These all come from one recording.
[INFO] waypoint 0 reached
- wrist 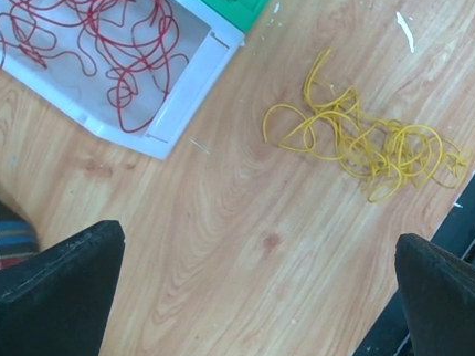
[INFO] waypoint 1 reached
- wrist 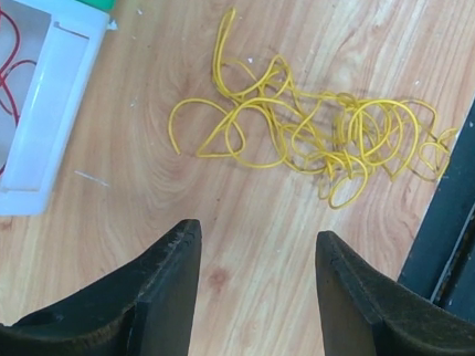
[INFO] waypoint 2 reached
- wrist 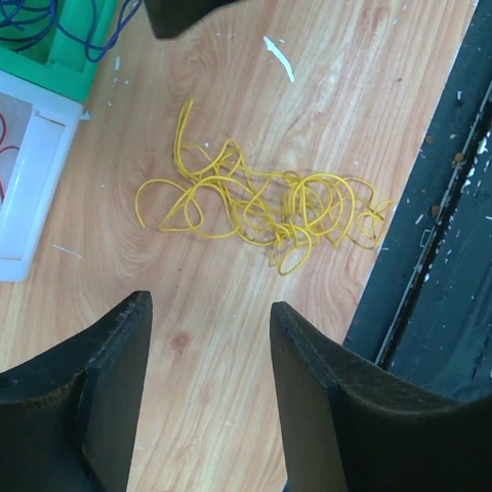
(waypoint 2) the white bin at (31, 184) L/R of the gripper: Left.
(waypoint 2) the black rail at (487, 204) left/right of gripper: Right.
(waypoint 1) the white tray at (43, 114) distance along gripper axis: 10.2 centimetres.
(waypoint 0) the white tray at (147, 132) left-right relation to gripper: Left.
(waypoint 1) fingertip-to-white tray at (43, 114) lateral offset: Left: 11.5 centimetres.
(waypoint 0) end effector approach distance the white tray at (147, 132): 18.0 centimetres.
